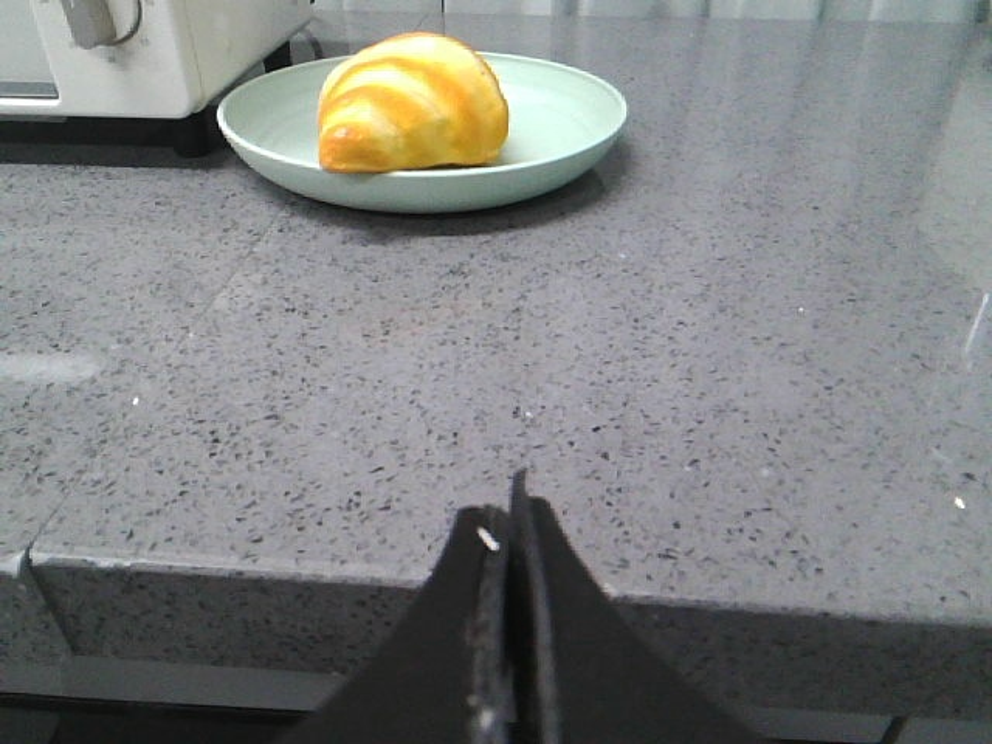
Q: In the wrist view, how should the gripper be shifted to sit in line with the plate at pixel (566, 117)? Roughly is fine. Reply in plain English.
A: To line the gripper up with the plate at pixel (566, 117), it should move 3 centimeters to the right and 5 centimeters up.
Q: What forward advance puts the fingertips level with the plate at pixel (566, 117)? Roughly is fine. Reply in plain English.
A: Along the gripper's pointing direction, the plate at pixel (566, 117) lies ahead of the fingertips by 33 centimeters.
